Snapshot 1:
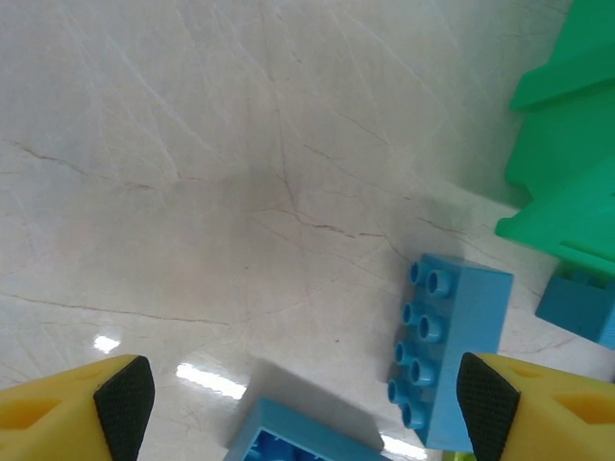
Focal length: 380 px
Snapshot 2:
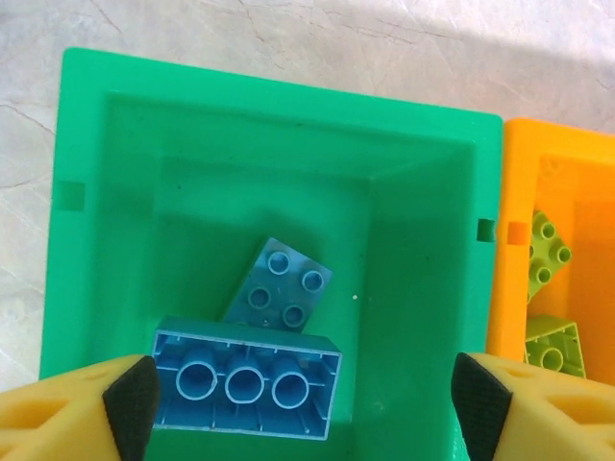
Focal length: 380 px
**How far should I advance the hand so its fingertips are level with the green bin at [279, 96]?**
roughly 1.4 in

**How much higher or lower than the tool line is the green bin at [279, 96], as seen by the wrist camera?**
up 2.4 in

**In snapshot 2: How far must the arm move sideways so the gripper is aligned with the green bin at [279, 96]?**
left 0.3 in

